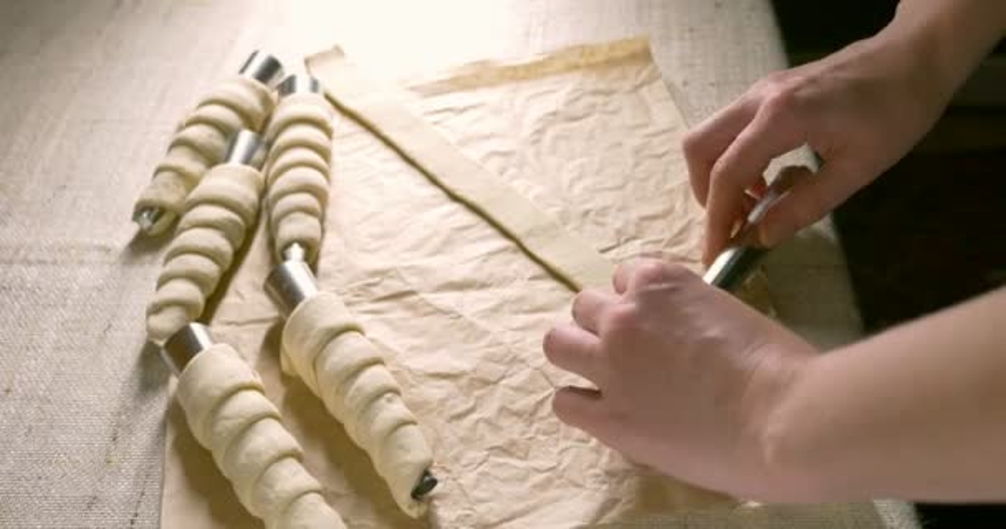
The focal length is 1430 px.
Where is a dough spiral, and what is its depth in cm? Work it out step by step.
Pixel: (358, 392)
Edges: (301, 303), (424, 509)
Size in the image = sqrt((424 - 301)**2 + (509 - 303)**2) = 240 px
Physical size ~ 10.4 cm
Distance = focal length * physical size / size in the image = 1430 * 10.4 / 240 = 62.0 cm
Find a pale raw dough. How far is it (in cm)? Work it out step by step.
Pixel: (460, 174)
Edges: (308, 58), (609, 283)
Size in the image = sqrt((609 - 308)**2 + (283 - 58)**2) = 376 px
Physical size ~ 19.5 cm
Distance = focal length * physical size / size in the image = 1430 * 19.5 / 376 = 74.2 cm
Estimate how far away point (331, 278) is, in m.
0.69
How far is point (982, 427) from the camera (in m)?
0.46
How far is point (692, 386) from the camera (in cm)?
53.6
